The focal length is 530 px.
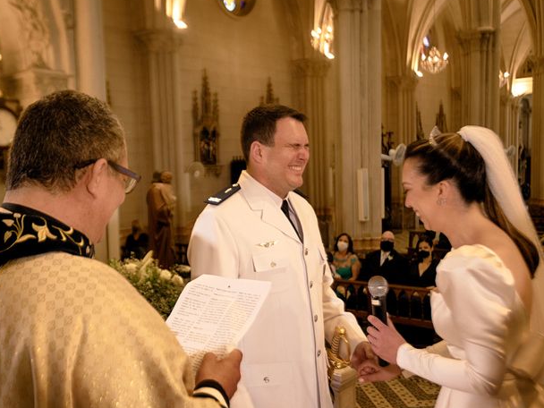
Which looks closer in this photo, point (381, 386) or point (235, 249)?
point (235, 249)

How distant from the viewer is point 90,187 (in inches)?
50.0

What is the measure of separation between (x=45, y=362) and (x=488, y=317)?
4.11 ft

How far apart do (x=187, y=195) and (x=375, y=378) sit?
11.1m

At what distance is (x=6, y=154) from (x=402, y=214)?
14.7 meters

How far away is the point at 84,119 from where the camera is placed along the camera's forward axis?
126 centimetres

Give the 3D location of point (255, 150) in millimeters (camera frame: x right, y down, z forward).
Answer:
(-81, -261, 2607)

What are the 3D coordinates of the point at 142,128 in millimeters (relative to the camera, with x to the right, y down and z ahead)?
(-3163, -1850, 13031)

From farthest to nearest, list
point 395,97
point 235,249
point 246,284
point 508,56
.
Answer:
1. point 508,56
2. point 395,97
3. point 235,249
4. point 246,284

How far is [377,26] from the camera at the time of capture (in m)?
9.41

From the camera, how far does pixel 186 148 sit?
13.7m

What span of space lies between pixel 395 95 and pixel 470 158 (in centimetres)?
1945

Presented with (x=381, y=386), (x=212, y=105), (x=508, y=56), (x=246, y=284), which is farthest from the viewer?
(x=508, y=56)

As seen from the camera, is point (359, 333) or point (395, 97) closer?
point (359, 333)

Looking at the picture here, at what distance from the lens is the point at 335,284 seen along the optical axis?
6.88 metres

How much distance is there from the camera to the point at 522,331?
1.75m

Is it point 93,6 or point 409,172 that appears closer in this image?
point 409,172

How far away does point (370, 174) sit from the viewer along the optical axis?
9442 mm

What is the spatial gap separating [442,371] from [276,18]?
1571 cm

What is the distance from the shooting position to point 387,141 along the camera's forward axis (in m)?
19.5

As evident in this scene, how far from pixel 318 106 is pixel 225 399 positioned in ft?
52.3

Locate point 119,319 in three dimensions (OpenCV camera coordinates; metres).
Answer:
(-0.32, 0.24, 1.12)

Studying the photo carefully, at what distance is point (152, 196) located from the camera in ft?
34.4
